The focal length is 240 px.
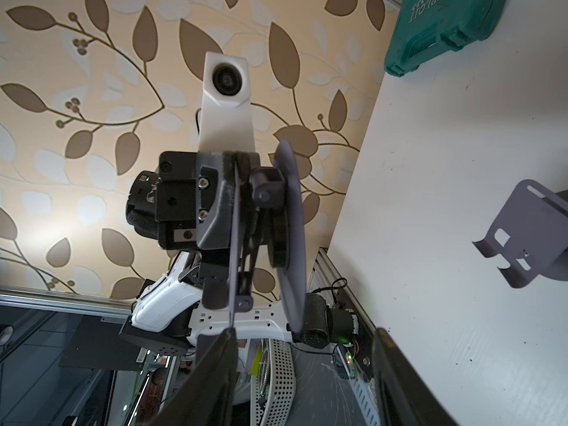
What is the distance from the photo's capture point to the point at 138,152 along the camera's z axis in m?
0.678

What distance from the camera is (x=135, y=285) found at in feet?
2.530

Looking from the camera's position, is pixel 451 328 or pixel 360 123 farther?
pixel 360 123

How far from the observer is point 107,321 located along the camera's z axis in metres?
0.826

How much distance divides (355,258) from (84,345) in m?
0.892

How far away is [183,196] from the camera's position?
0.204 meters

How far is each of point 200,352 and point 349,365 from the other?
0.290 metres

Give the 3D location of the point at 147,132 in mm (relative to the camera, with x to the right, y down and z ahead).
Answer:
(-362, -201, 668)

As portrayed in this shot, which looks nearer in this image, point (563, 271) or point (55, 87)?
point (563, 271)

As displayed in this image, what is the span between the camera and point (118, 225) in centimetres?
72.4

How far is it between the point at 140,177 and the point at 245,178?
18.8 cm

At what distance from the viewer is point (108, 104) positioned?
0.643 metres

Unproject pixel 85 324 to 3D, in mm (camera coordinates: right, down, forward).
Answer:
(-616, 325, 810)

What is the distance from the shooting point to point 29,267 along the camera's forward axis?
0.729 metres

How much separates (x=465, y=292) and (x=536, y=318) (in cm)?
7.6

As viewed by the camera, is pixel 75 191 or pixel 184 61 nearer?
pixel 184 61

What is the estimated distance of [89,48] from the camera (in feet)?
1.997
